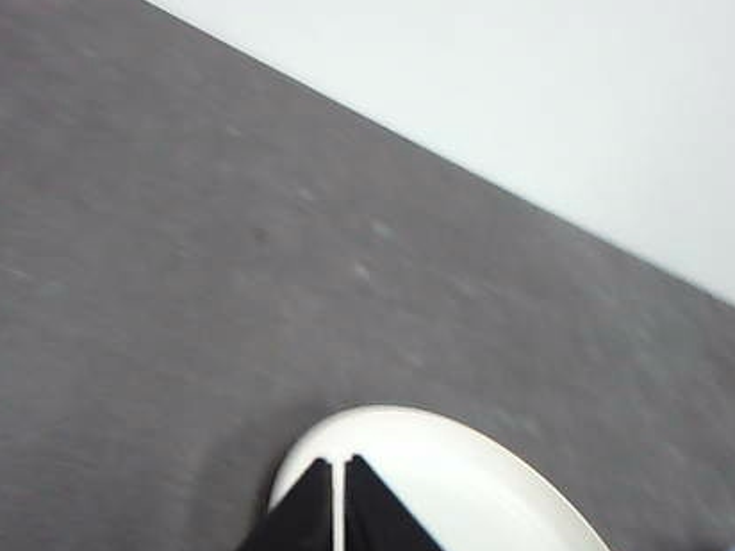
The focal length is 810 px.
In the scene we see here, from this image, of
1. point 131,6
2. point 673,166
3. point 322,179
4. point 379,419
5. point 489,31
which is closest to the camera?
point 379,419

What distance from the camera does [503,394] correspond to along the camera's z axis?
1.740ft

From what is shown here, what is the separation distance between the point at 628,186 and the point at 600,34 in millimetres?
162

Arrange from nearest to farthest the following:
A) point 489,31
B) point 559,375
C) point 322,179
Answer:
point 559,375
point 322,179
point 489,31

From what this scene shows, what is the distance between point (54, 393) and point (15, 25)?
0.33m

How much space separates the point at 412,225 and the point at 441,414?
209 mm

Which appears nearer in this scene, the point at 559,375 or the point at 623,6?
the point at 559,375

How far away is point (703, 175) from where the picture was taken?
2.698 ft

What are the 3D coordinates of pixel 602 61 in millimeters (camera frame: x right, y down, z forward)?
(213, -195, 750)

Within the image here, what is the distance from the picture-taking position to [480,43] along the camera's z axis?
0.73 metres

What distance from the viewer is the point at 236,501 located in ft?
1.15

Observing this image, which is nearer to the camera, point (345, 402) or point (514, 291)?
point (345, 402)

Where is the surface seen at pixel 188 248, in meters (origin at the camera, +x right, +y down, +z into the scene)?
(-0.105, -0.016, 0.470)

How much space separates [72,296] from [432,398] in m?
0.22

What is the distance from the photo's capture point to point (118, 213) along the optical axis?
0.46m

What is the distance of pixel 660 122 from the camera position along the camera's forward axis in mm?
788

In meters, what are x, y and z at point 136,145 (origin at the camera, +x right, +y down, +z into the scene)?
(-0.150, -0.085, 0.524)

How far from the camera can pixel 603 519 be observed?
19.11 inches

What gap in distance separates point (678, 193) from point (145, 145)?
55.0 cm

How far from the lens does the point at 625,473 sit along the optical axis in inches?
21.09

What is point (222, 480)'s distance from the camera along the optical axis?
0.36 metres

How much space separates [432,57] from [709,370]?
1.225 feet

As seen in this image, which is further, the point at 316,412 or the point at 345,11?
the point at 345,11
